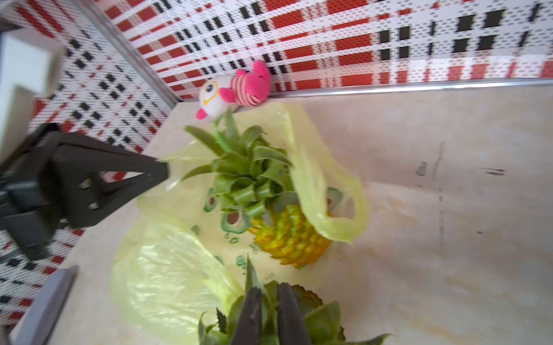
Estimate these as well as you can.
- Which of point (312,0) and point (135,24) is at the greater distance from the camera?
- Point (135,24) is the farther one.
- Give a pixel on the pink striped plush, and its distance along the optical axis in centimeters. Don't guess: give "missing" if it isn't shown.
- (235,89), 53.0 cm
